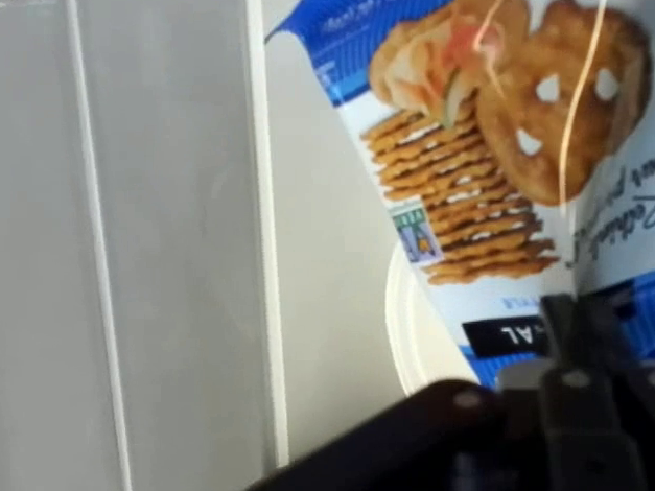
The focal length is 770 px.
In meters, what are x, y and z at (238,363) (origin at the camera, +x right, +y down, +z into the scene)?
(-0.058, 0.079, 0.525)

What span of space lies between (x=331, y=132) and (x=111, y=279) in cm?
16.6

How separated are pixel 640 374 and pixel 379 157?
0.226 ft

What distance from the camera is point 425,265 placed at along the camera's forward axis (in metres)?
0.165

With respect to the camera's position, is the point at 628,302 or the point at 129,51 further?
the point at 129,51

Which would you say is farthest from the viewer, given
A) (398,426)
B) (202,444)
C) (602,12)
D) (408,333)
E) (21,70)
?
(202,444)

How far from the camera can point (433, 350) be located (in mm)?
476

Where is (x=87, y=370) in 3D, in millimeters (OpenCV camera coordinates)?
(-142, 75, 480)

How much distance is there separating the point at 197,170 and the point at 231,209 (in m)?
0.032

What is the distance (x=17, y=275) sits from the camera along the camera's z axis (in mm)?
456

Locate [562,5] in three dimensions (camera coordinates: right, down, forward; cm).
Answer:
(4.3, -4.4, 13.7)

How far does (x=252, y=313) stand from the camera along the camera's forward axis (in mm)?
524

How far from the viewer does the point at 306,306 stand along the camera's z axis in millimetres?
525

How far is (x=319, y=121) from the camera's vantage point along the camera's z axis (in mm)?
510

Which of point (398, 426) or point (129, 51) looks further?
point (129, 51)

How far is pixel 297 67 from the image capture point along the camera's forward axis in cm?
49.8

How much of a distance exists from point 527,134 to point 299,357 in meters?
0.399

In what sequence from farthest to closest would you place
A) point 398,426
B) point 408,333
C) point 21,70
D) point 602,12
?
point 408,333 → point 21,70 → point 602,12 → point 398,426

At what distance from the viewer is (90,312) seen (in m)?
0.476

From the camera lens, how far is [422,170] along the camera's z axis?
0.157 metres

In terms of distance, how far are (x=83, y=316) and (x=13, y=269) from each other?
0.046 meters

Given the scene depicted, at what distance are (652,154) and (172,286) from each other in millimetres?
389
